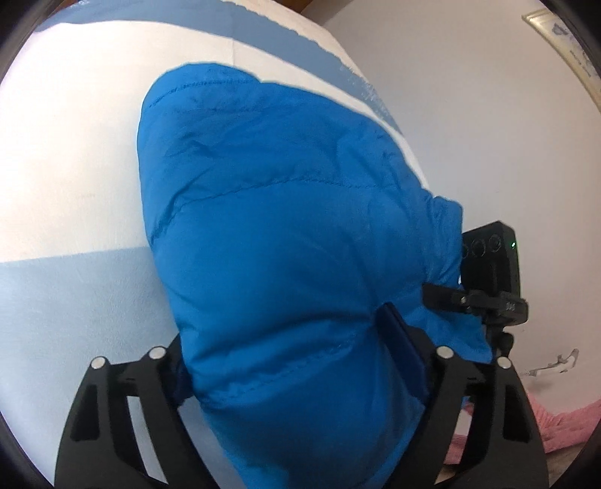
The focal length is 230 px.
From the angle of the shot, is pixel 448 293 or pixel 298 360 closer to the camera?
pixel 298 360

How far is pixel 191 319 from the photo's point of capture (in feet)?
0.242

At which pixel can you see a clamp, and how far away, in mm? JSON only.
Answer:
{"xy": [488, 263], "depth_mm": 169}

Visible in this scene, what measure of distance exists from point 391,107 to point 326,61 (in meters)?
0.348

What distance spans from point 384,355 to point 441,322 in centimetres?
6.5

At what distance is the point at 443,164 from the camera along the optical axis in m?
0.611

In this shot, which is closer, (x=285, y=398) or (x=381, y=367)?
(x=285, y=398)

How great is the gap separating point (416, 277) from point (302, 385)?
0.308 ft

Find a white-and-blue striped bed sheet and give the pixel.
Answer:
(67, 210)

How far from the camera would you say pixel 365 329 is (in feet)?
0.332

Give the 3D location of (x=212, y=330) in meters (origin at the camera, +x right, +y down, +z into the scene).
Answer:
(-0.030, 0.028, 0.071)

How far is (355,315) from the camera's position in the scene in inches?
3.87

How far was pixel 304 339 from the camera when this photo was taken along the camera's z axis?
8.2cm

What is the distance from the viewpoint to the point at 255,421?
67 millimetres

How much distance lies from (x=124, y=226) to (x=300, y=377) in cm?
11.9

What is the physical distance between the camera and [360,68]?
73.2cm

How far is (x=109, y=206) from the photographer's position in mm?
98

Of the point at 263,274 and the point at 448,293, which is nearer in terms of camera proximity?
the point at 263,274

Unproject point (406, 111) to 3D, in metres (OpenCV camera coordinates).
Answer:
(0.371, -0.485, 0.657)
